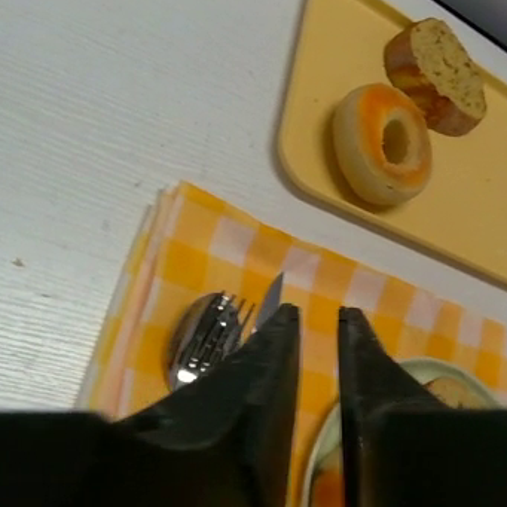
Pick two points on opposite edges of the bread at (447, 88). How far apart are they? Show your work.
Physical span ≈ 10.5 cm
Opposite edges: (401, 31), (476, 124)
Apparent span = sqrt((476 - 401)^2 + (124 - 31)^2) = 119 px
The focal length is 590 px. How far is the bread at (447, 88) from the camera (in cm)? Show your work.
Distance from the camera = focal length * physical span / apparent span = 590 * 10.5 / 119 = 52.1 cm
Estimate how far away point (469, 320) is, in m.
0.451
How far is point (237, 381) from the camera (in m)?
0.093
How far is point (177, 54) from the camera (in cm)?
39.5
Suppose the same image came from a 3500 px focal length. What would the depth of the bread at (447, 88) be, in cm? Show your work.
Distance from the camera = focal length * physical span / apparent span = 3500 * 10.5 / 119 = 308.8 cm
